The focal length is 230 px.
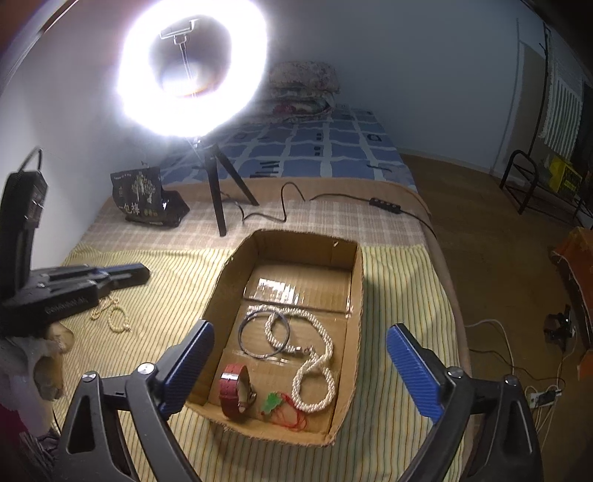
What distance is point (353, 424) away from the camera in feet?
0.677

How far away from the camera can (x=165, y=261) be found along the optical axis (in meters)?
0.392

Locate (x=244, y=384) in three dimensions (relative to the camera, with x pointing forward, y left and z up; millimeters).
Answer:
(219, 60, -140)

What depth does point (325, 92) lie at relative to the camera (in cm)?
84.0

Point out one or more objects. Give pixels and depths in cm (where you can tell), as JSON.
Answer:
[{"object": "thin dark hoop", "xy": [243, 334]}, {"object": "red watch", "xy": [235, 389], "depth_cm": 19.3}, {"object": "black tripod", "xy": [215, 193], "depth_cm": 40.9}, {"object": "white pearl necklace", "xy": [315, 365]}, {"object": "cardboard box", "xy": [358, 282], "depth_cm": 28.3}]

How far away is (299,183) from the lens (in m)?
0.545

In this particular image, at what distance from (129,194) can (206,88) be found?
344mm

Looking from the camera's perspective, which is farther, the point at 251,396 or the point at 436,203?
the point at 436,203

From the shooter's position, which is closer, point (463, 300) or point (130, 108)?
point (130, 108)

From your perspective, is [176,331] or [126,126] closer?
[176,331]

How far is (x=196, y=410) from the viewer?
0.173 meters

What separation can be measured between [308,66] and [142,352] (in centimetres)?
115.2

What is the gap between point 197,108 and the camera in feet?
0.965

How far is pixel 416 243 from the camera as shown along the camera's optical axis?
0.385 meters

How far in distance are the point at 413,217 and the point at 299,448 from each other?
0.461 metres

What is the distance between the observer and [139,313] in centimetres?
31.6

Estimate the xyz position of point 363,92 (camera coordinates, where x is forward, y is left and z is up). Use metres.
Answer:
(1.175, -0.432, 1.094)

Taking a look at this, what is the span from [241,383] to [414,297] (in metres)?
0.267
